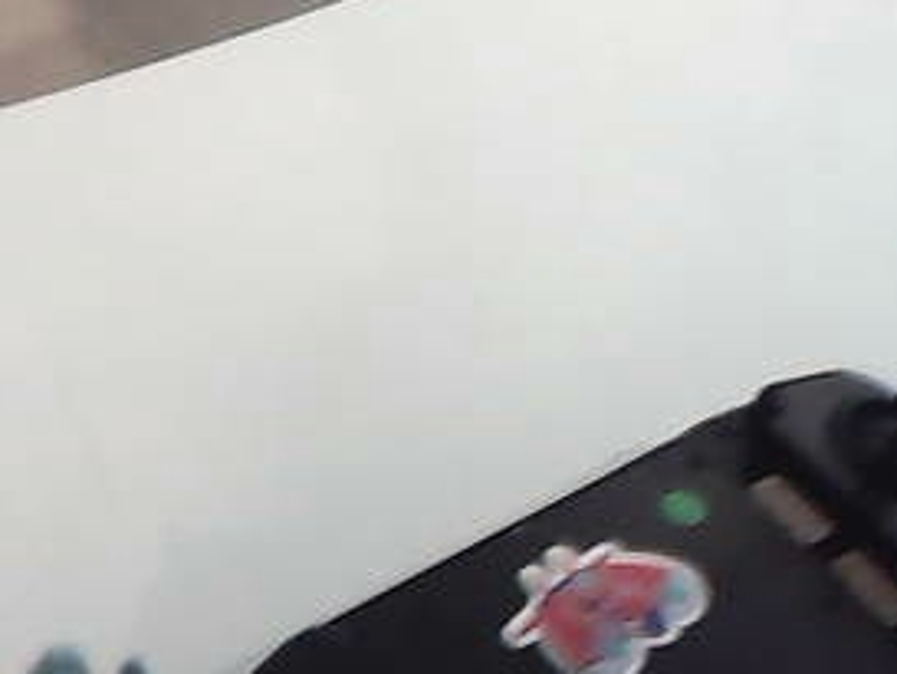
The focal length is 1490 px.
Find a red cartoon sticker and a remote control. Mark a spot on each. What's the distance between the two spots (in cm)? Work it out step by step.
Red cartoon sticker: at (599, 606), depth ≈ 34.9 cm
Remote control: at (806, 596), depth ≈ 35.6 cm
Gap across the image ≈ 5.1 cm
Depth gap = 35.6 − 34.9 = 0.7 cm
Straight-line distance = √(gap across the image² + depth gap²) = √(5.1² + 0.7²) = 5.1 cm
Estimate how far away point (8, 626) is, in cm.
35.2
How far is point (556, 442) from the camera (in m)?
0.412
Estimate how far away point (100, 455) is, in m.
0.387
